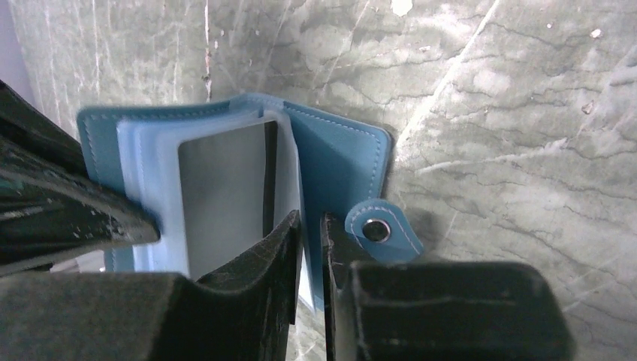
How far am I from the card holder at pixel (333, 150), measured at the fingertips?

3.4 cm

